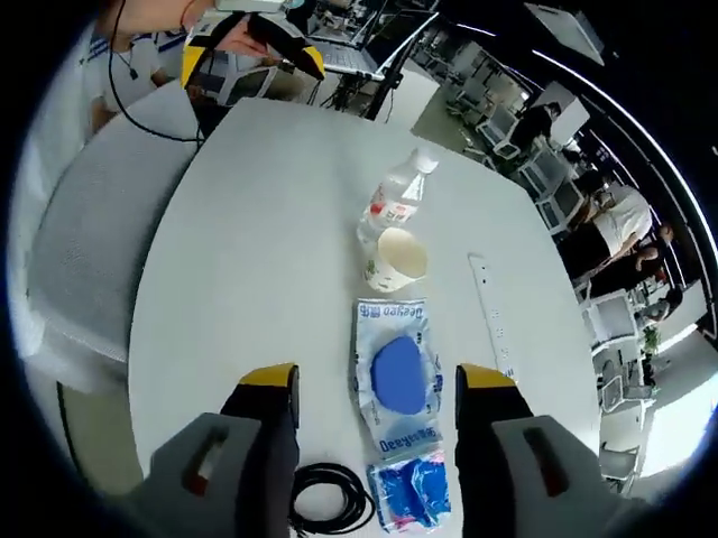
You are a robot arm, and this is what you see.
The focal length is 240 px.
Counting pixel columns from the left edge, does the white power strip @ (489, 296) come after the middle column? yes
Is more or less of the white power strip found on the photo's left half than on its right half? less
